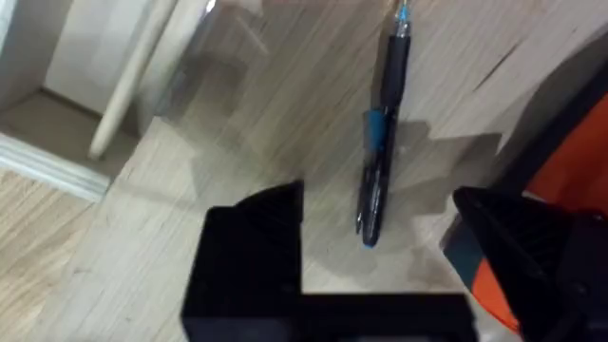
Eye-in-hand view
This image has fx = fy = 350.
Query: Which is at a greater distance from the camera, point (314, 180) or point (104, 59)?
Result: Point (314, 180)
Query: Order point (103, 153) and point (82, 278) by distance to the camera: which is closest?
Result: Point (103, 153)
Query: At what distance from the camera does point (418, 94) appear, in cm? Round it.
Result: ~19 centimetres
Query: the camera and point (567, 66) more than 50 centimetres apart?
Result: No
Query: Tell me how far into the scene point (574, 104) sits, measured from the camera. Measure in cm. Round it.
Result: ~20 centimetres
Query: what is distance between point (103, 153) and point (418, 94)
Measure in cm. Round it.
Result: ~15 centimetres
